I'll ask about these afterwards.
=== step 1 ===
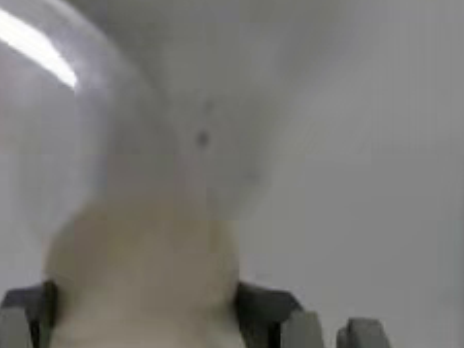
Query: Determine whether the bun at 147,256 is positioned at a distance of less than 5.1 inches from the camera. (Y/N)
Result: N
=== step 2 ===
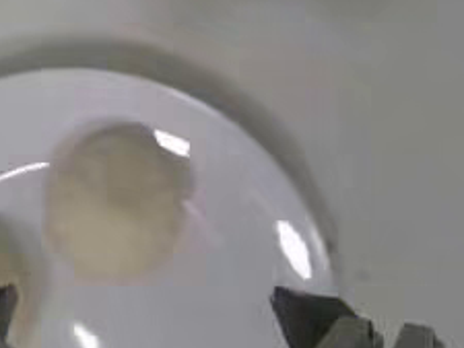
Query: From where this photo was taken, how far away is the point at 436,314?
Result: 18.9 inches
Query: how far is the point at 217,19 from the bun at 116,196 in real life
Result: 5.0 inches
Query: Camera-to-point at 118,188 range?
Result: 15.5 inches
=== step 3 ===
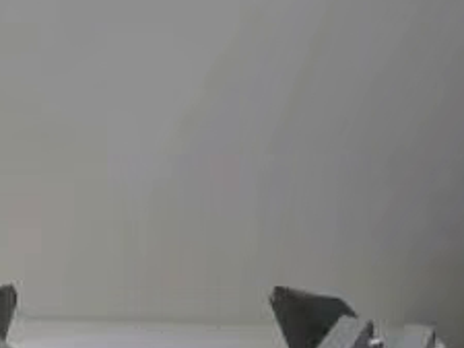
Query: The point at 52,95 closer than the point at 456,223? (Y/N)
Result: Y
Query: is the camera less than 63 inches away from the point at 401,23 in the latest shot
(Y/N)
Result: Y
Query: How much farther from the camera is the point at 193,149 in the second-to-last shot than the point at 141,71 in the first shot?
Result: 3.4 inches
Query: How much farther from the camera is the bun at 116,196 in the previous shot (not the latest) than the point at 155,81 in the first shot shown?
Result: 3.1 inches
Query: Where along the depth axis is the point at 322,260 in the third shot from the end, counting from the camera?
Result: 13.7 inches
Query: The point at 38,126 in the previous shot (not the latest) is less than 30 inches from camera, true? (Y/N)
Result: Y
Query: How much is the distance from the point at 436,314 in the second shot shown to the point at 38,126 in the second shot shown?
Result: 11.4 inches
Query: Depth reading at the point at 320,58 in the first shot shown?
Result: 13.7 inches
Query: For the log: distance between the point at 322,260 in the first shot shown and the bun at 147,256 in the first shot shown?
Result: 5.4 inches
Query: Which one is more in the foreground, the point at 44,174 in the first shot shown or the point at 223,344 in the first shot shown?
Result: the point at 223,344 in the first shot shown
